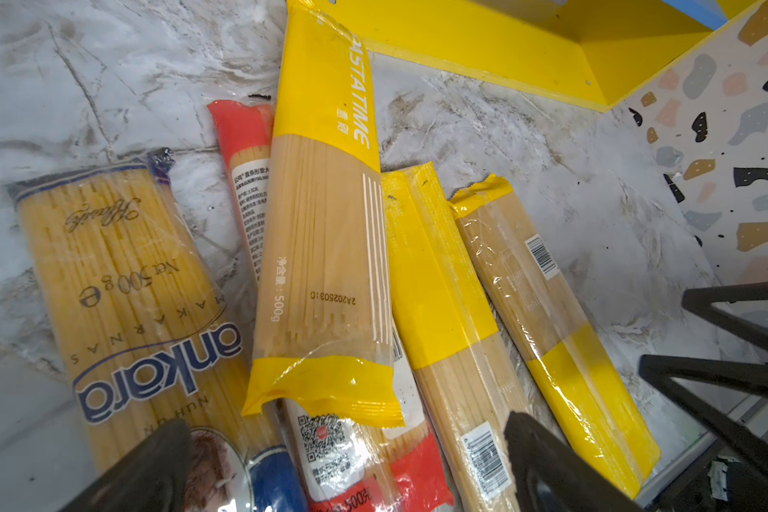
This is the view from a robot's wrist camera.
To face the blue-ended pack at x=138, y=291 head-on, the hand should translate ten centimetres to the left and zero centimetres up.
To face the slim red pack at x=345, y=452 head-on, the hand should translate zero centimetres to the left and eight centimetres down.
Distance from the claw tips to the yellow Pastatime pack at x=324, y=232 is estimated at eleven centimetres.
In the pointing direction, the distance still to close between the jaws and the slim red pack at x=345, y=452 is five centimetres.
